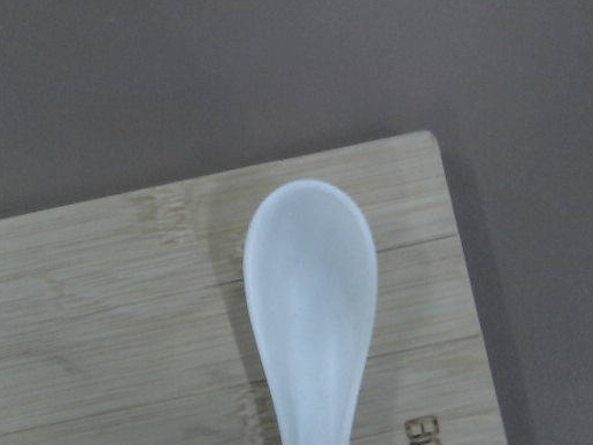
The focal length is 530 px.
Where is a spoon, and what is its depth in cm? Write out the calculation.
Pixel: (308, 248)
Edges: (259, 352), (367, 352)
Span in pixels = 367 − 259 = 108 px
True span ≈ 3.0 cm
Depth = focal length × true span ÷ span in pixels = 530 × 3.0 ÷ 108 = 14.7 cm
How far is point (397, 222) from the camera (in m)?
0.162
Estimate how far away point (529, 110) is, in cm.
18.0
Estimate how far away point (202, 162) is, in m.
0.179
